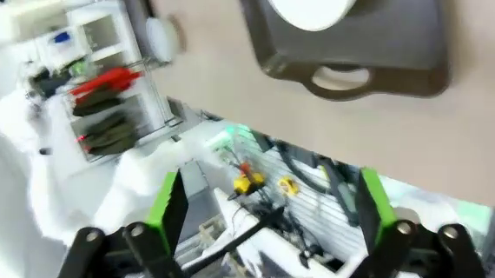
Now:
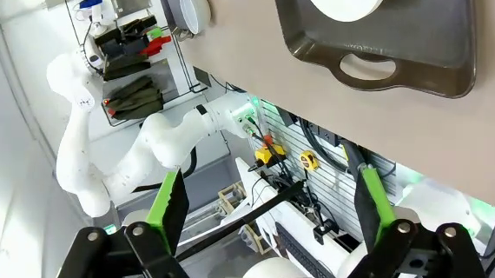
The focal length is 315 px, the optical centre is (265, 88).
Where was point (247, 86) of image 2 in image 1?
[220, 112]
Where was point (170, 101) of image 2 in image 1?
[145, 136]
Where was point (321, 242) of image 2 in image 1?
[308, 267]
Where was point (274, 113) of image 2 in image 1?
[251, 140]
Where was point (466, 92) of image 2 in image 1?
[441, 91]
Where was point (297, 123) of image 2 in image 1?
[274, 148]
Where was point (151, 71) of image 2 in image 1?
[124, 107]
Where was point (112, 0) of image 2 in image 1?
[86, 35]
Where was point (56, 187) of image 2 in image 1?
[34, 227]
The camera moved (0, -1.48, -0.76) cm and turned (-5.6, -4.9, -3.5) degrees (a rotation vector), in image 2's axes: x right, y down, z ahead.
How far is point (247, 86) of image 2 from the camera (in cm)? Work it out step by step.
Match in image 1: (220, 112)
Lens distortion: small
Corrected for the turn = (220, 112) rotated by (5.6, 4.9, 3.5) degrees = (247, 79)
Parallax in y = 79 - 86 = -7 px, too small to triangulate
Depth ~ 73.7 cm
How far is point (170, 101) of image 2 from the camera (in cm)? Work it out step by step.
Match in image 1: (145, 136)
Lens distortion: too large to triangulate
Depth ~ 467.7 cm
